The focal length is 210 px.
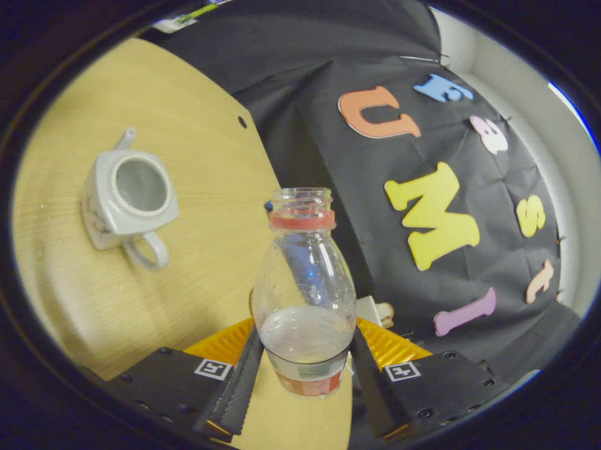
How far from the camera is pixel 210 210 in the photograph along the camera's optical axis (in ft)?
0.999

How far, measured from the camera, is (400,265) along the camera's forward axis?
0.605 m

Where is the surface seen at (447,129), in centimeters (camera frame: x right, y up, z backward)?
(63.5, 48.9, -59.8)

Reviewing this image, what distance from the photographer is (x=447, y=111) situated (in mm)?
600

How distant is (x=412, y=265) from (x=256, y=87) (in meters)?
1.084

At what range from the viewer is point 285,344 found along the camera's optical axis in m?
0.094

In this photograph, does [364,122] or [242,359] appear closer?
[242,359]

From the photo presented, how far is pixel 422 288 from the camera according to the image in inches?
22.58

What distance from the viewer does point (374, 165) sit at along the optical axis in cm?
64.4

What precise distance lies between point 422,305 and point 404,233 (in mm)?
312

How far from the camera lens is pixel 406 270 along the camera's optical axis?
23.52 inches

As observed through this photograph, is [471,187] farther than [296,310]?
Yes

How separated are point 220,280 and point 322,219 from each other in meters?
0.218

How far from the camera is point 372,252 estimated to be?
63.0 cm

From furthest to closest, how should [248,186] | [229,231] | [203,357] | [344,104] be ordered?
[344,104] → [248,186] → [229,231] → [203,357]

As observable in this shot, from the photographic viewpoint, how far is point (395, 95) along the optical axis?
65.6cm

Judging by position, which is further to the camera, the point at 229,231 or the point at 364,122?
the point at 364,122

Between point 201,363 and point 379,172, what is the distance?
72.1 centimetres

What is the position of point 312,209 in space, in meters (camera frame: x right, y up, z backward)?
(0.006, 0.008, -0.092)

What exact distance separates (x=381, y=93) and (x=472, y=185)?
60.0cm

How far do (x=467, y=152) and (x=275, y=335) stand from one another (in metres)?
0.959

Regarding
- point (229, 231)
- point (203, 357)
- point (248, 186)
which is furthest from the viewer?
point (248, 186)

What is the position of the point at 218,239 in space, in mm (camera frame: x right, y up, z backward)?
(-127, -24, -292)
